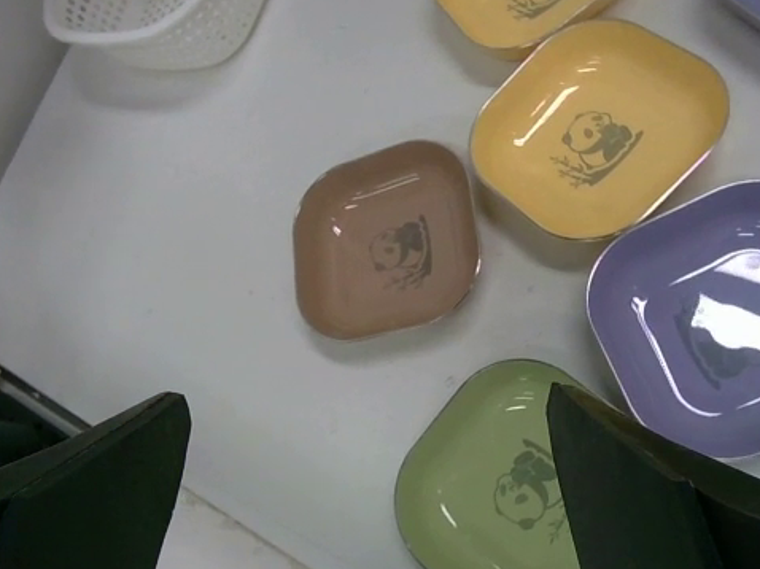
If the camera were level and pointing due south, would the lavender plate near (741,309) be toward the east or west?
West.

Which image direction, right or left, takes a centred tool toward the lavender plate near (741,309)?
Right.

